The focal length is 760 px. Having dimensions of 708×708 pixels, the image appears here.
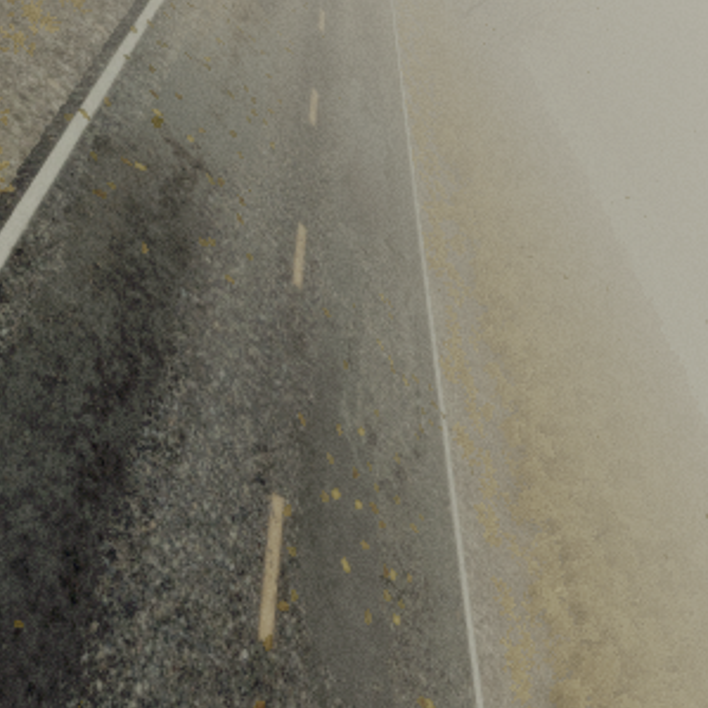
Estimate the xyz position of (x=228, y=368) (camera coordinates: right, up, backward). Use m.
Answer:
(-1.41, -0.11, -8.61)

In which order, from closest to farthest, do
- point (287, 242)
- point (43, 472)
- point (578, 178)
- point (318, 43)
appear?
point (43, 472), point (287, 242), point (318, 43), point (578, 178)

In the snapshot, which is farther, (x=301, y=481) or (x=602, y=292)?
(x=602, y=292)

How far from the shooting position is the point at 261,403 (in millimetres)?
8778

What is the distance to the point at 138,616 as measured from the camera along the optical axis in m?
6.26

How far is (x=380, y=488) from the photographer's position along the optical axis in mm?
9972

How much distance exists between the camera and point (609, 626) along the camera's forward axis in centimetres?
1392

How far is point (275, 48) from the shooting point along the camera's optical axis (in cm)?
1479

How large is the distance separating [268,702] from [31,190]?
209 inches

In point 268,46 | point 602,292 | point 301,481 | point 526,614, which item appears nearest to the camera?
point 301,481

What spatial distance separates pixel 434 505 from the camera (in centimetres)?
1101

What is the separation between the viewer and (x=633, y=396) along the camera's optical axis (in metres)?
25.3

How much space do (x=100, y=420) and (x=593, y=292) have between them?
2297 cm

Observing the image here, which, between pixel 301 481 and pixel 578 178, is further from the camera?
pixel 578 178

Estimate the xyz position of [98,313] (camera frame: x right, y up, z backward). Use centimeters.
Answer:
(-252, 43, -746)

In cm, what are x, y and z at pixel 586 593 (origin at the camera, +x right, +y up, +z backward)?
(387, -387, -1344)

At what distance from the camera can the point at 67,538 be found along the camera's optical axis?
6092mm

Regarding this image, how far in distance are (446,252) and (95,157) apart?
10244mm

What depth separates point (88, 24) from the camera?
33.4 ft

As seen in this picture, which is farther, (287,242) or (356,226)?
(356,226)

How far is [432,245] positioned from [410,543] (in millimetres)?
8720

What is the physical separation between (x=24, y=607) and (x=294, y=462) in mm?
3604
